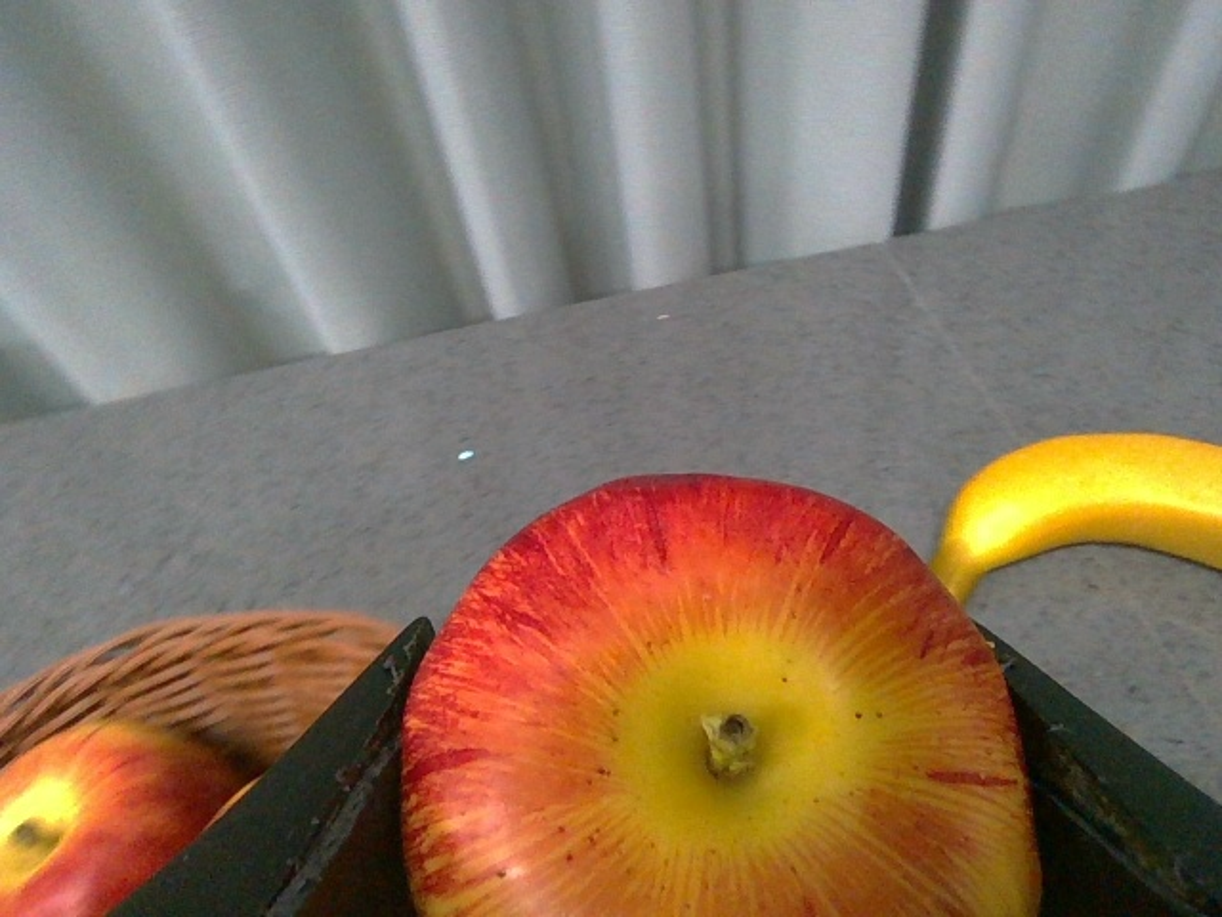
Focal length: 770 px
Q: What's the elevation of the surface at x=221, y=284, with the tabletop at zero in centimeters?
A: About 4.1 centimetres
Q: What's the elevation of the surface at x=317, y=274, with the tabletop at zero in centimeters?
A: About 5.3 centimetres
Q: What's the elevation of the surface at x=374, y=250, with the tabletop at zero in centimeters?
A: About 5.4 centimetres
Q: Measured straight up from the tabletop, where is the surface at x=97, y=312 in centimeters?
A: About 5.8 centimetres
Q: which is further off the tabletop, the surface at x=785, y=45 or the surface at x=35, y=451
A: The surface at x=785, y=45
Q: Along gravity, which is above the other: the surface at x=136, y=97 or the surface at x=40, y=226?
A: The surface at x=136, y=97
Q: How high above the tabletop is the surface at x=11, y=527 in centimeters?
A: About 0.0 centimetres
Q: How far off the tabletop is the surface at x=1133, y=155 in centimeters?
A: About 1.9 centimetres
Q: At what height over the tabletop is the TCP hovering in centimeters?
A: About 16.9 centimetres
